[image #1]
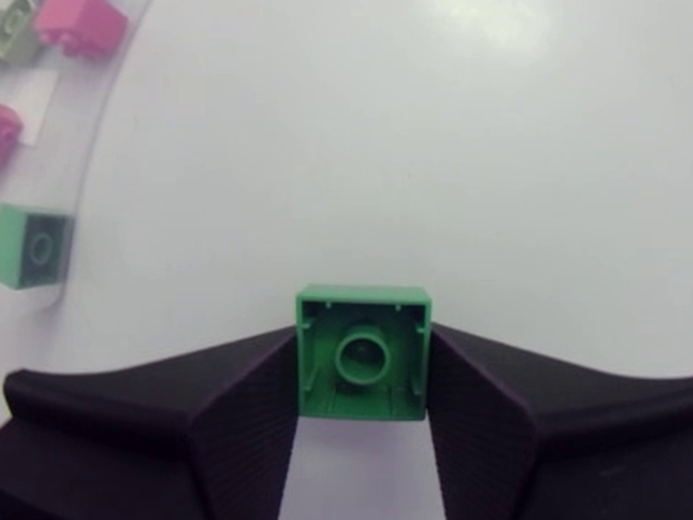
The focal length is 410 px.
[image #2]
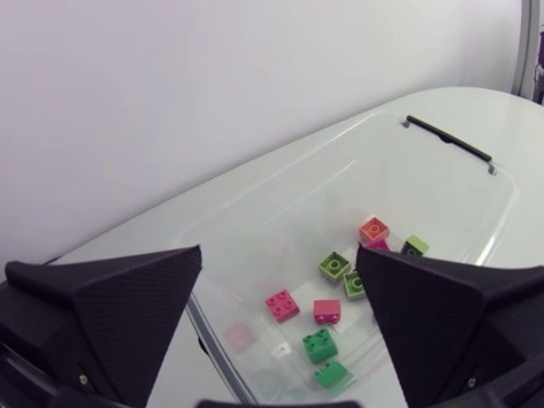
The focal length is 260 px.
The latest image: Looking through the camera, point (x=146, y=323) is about 71 millimetres away.
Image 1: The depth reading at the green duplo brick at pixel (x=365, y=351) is 108 millimetres.
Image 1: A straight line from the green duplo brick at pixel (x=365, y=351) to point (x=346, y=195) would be 55 millimetres long.
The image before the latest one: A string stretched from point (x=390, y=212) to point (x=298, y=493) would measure 116 millimetres.
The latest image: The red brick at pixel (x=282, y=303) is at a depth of 311 millimetres.
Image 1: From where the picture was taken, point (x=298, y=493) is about 145 millimetres away.
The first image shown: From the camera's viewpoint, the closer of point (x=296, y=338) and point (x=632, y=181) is point (x=296, y=338).
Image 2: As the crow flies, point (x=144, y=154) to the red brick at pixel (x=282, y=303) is 367 millimetres.
